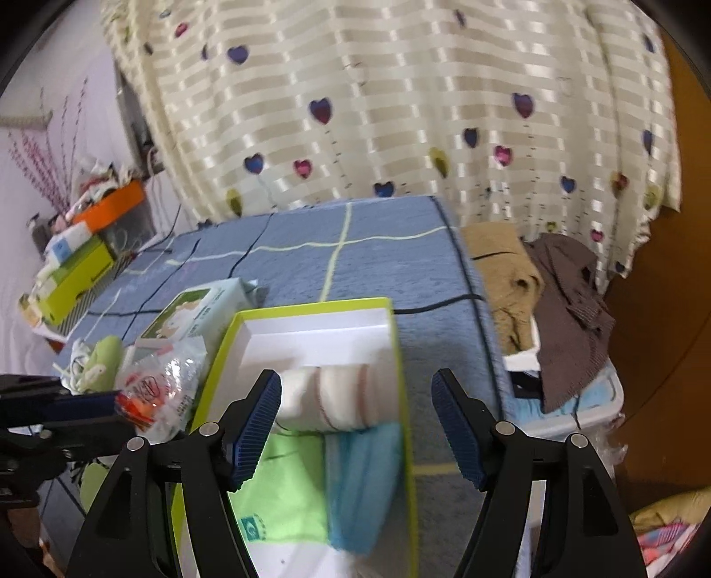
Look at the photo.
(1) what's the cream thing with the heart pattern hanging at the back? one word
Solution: curtain
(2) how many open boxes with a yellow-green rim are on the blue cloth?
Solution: just one
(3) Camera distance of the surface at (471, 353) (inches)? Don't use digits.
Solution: eight inches
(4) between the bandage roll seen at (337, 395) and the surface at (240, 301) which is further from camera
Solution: the surface at (240, 301)
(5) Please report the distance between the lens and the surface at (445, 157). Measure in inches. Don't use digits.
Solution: twenty inches
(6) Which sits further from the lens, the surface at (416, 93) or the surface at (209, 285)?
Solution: the surface at (416, 93)
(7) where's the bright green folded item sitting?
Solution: It's in the white box with the yellow-green rim, next to the folded blue item.
